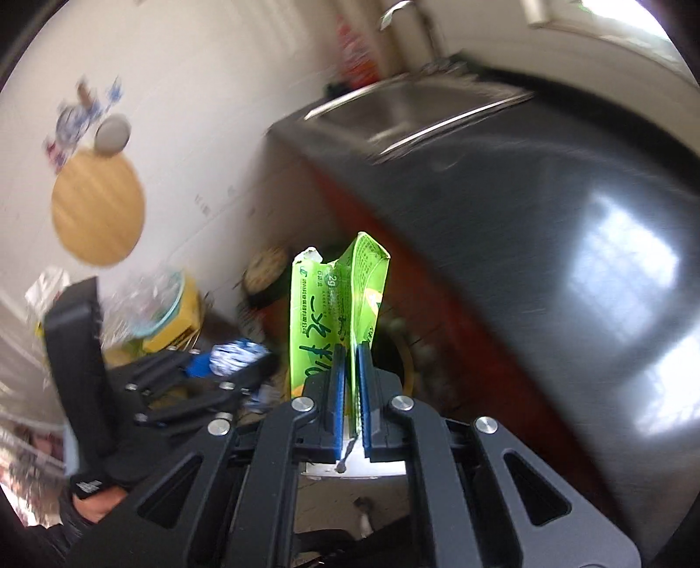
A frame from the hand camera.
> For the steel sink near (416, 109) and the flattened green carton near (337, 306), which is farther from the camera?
The steel sink
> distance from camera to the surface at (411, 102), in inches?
18.0 in
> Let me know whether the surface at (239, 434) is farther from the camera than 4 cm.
Yes
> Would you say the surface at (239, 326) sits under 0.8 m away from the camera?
No
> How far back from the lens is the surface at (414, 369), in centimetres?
48.3 cm
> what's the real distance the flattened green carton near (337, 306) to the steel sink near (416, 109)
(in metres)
0.464 m
